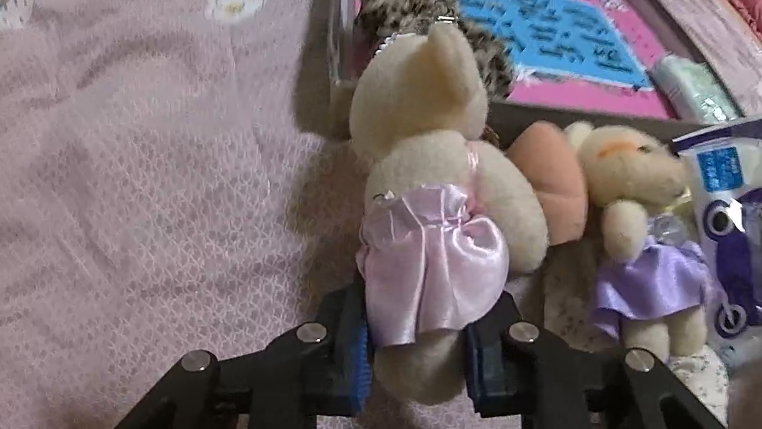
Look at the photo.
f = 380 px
<question>Does nudging the pink dress located at (436,199) on its right side, as the camera sees it, move it farther or closer, relative to the peach sponge?</question>
<answer>farther</answer>
<question>After a top-bottom mirror of this image, would the peach sponge sit in the left or right half?</question>
<answer>right</answer>
<question>A robot computes the horizontal offset from the pink dress located at (436,199) to the purple dress located at (654,282) in image pixels, with x increasing rightward. Is that offset positive or negative?</question>
<answer>positive</answer>
<question>If this photo were printed on thin paper and viewed from the printed side, on which side would the purple dress located at (654,282) be: right or left?</question>
<answer>right</answer>
